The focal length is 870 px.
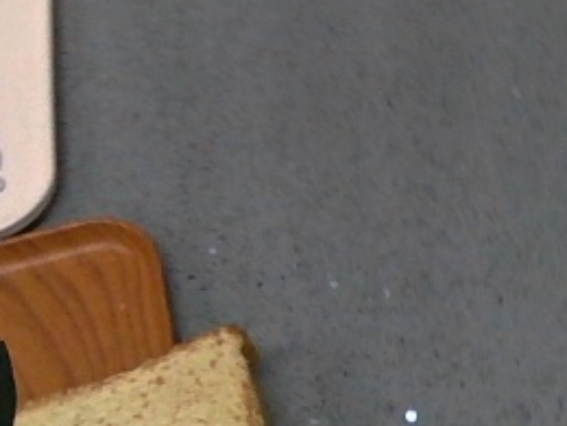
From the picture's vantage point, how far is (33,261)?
404 mm

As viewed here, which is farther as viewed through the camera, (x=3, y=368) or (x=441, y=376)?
(x=441, y=376)

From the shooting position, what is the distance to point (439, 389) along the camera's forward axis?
344 mm

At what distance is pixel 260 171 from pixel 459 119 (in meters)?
0.104

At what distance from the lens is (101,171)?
0.443 m

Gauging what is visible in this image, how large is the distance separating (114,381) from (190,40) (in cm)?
24.3

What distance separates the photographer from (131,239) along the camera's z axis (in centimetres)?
39.8

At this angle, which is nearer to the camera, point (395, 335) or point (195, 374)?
point (195, 374)

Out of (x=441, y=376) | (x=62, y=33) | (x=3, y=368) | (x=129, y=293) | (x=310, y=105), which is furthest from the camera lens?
(x=62, y=33)

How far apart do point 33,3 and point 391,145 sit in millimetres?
256

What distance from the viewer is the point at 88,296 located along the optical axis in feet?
1.277

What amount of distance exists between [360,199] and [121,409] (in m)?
0.154

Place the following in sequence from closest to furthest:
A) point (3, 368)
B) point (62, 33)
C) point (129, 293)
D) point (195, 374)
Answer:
point (3, 368) < point (195, 374) < point (129, 293) < point (62, 33)

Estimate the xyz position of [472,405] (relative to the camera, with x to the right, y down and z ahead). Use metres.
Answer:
(0.073, 0.074, 0.338)

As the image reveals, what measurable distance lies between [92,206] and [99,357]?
89mm

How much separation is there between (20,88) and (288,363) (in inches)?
9.41

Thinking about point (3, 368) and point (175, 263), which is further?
point (175, 263)

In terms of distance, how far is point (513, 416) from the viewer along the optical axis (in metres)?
0.333

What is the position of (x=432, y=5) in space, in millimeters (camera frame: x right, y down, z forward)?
(87, -121, 501)

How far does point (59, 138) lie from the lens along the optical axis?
0.463m

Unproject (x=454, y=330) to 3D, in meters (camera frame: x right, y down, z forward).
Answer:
(0.070, 0.048, 0.360)

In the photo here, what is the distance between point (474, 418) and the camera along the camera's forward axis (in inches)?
13.17

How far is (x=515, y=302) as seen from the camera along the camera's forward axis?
1.197ft
